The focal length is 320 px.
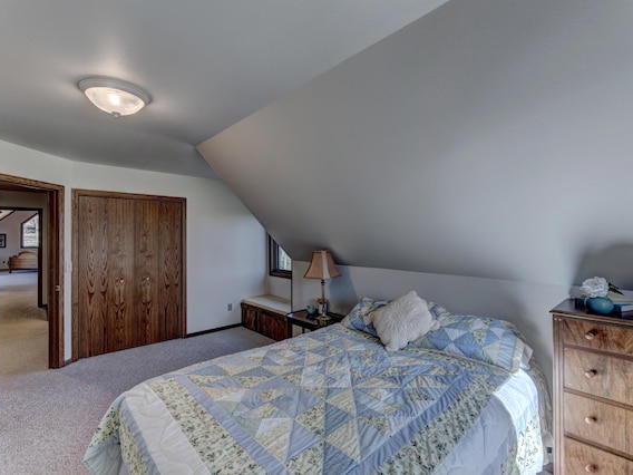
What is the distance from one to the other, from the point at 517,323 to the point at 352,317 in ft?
4.12

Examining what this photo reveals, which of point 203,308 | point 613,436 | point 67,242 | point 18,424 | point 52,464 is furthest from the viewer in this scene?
point 203,308

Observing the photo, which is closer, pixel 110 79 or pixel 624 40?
pixel 624 40

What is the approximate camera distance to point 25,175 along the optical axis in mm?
3158

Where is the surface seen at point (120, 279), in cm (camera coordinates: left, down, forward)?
(243, 52, 406)

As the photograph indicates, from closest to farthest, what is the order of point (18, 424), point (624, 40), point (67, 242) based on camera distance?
point (624, 40) < point (18, 424) < point (67, 242)

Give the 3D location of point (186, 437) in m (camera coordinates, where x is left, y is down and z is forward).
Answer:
(0.50, 0.78, 1.25)

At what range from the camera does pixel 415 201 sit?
222cm

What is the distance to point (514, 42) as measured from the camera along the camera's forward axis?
1206 millimetres

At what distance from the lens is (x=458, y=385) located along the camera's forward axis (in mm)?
1651

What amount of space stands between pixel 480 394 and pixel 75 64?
105 inches

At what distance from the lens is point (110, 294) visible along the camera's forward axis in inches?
157

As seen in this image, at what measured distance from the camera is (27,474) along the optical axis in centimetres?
200

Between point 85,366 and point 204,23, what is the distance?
3.81 metres

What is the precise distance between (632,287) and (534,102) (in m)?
1.34

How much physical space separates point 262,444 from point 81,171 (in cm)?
389

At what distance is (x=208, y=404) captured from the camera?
1475 millimetres

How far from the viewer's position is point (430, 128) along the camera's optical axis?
1713mm

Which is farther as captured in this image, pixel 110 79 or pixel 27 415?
pixel 27 415

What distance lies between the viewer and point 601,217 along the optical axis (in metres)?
1.60

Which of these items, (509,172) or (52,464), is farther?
(52,464)

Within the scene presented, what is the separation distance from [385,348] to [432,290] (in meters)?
0.81

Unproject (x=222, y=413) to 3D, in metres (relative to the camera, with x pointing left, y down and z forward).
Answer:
(0.41, 0.77, 1.40)
